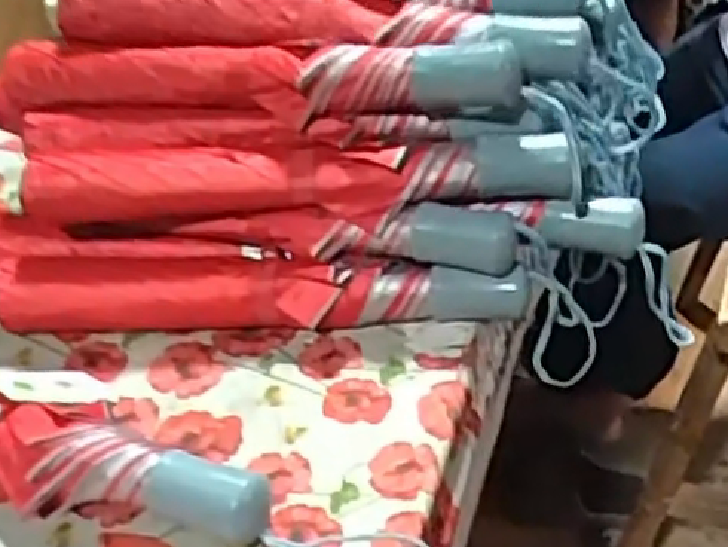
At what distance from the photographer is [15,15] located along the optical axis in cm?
94.0

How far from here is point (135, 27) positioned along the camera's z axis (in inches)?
25.49

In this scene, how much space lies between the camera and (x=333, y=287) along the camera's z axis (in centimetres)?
59.5

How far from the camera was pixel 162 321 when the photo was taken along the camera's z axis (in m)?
0.630

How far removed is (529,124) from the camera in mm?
594

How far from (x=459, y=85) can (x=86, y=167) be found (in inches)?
9.13

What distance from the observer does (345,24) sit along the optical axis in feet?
1.968

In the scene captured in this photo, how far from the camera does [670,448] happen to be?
1.094 metres

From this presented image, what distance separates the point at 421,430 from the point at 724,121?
1.998ft

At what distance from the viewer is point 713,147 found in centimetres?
99.6

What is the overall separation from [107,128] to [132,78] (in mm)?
36

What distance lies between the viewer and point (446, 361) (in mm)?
590

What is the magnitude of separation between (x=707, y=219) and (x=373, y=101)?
58.7 cm

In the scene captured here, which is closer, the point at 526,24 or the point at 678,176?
the point at 526,24

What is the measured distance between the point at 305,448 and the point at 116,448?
103 mm

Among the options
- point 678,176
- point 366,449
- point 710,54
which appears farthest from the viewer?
point 710,54

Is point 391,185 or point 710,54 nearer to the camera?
point 391,185

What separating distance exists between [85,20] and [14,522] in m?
0.323

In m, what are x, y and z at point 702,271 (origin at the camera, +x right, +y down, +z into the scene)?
(0.548, -0.003, 1.607)

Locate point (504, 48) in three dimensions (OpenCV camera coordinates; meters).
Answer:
(0.080, -0.129, 0.571)

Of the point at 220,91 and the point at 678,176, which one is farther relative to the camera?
the point at 678,176

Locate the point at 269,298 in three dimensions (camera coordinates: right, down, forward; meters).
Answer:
(-0.059, 0.015, 0.616)

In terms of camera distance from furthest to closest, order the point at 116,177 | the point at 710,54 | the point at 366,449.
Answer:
1. the point at 710,54
2. the point at 116,177
3. the point at 366,449
